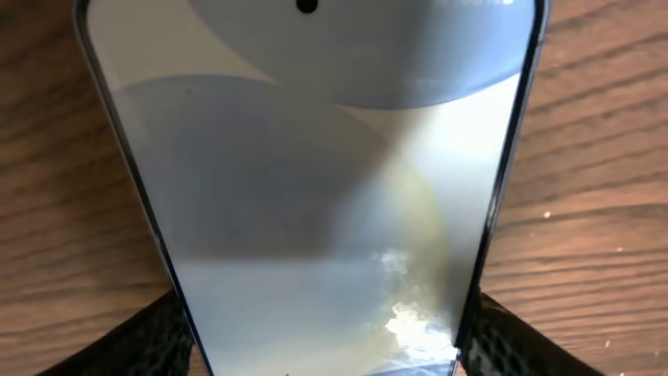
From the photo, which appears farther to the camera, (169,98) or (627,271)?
(627,271)

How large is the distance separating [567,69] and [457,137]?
0.084 ft

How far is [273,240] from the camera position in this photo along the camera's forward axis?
74 mm

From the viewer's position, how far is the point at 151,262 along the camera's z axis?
3.52 inches

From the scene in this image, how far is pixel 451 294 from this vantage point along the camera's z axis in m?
0.082

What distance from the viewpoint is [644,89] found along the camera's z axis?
67 mm

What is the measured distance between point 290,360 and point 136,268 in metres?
0.049

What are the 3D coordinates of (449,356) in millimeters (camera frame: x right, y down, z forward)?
(31, 46, 92)

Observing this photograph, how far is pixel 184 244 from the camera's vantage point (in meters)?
0.075

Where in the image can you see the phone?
[312,157]

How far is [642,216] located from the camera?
84 millimetres

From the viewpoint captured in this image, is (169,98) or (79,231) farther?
(79,231)

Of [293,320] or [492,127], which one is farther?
[293,320]

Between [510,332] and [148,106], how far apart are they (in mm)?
84

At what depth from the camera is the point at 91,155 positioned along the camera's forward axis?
0.240 feet

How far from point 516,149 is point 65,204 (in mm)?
104

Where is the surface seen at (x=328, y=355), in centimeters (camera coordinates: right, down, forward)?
(-0.2, 4.5, 9.1)

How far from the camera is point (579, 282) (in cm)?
9.5
